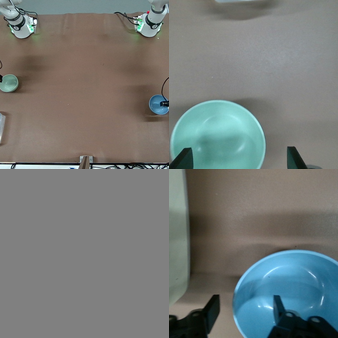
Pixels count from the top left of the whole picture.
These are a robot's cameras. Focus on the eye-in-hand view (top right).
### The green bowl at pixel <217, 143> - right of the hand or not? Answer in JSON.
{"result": false}

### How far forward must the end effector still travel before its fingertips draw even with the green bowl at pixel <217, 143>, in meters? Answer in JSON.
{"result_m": 0.102}

